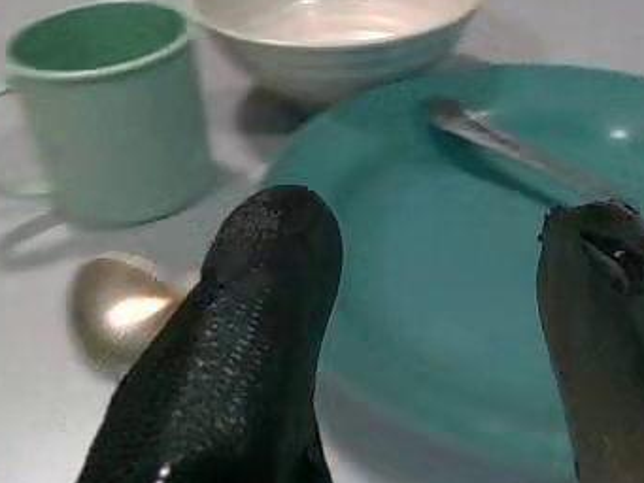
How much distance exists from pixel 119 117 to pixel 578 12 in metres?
0.329

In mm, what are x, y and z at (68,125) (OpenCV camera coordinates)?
(-97, -45, 299)

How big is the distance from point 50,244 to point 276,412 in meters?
0.291

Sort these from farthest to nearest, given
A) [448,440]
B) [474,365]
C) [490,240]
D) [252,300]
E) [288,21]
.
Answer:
[288,21], [490,240], [474,365], [448,440], [252,300]

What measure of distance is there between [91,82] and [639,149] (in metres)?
0.230

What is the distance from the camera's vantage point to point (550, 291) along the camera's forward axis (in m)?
0.097

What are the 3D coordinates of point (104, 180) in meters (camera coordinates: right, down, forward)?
(-0.087, -0.025, 0.318)

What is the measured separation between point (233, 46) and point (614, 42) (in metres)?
0.246

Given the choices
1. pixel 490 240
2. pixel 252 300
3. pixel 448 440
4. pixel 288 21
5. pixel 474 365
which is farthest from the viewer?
pixel 288 21

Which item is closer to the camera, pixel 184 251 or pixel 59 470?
pixel 59 470

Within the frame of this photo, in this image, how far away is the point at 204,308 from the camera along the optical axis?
0.072 m

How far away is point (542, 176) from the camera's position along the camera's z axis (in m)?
0.329

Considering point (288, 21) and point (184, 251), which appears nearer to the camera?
point (184, 251)

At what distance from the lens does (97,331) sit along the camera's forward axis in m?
0.274

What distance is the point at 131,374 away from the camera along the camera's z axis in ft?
0.227

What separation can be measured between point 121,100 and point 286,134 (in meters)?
0.106

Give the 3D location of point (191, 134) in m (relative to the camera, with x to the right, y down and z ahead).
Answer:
(-0.055, -0.046, 0.330)

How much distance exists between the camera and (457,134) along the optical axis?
340 mm

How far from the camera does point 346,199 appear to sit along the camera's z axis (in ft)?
1.028

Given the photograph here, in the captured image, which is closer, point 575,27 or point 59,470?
point 59,470

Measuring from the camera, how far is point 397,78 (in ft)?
1.153

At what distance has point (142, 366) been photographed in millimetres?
68

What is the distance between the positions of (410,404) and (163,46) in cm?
20.2
